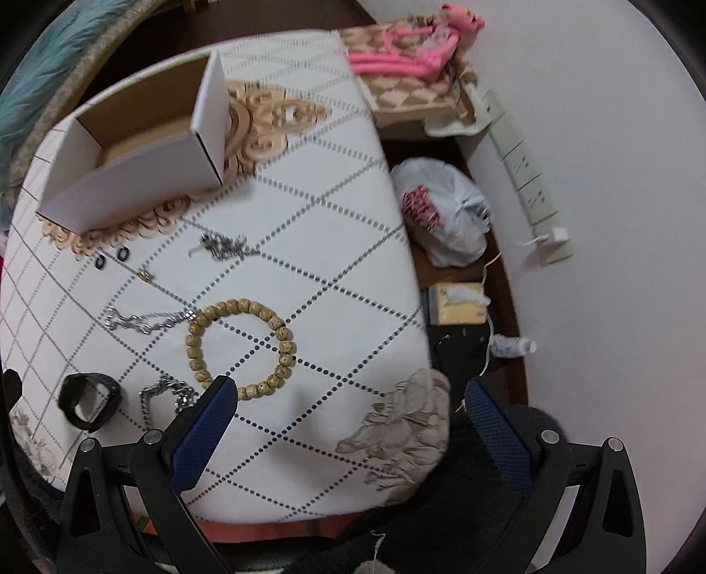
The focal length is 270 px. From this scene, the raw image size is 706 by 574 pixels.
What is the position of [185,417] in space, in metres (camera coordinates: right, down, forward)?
(-0.056, 0.040, 0.074)

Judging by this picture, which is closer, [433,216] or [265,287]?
[265,287]

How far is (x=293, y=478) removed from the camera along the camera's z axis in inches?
6.62

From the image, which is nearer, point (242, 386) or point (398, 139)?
point (242, 386)

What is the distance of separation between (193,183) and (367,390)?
8.23 inches

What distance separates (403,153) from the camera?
0.671 metres

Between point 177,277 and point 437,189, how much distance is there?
1.749 feet

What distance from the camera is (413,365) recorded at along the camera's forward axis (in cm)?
19.2

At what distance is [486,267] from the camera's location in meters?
0.668

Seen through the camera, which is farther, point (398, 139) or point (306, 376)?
point (398, 139)

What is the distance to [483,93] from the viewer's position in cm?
47.8

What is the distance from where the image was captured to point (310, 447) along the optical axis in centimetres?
17.5

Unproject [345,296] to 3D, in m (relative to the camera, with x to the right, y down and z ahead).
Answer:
(-0.004, -0.003, 0.194)

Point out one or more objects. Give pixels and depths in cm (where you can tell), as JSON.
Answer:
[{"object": "chains", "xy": [146, 322]}, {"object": "beads", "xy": [241, 349], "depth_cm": 17.8}]

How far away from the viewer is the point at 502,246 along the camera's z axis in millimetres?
615

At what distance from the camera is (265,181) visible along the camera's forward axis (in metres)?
0.199

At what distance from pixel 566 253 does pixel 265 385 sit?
22.29 inches

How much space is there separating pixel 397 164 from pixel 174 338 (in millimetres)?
690
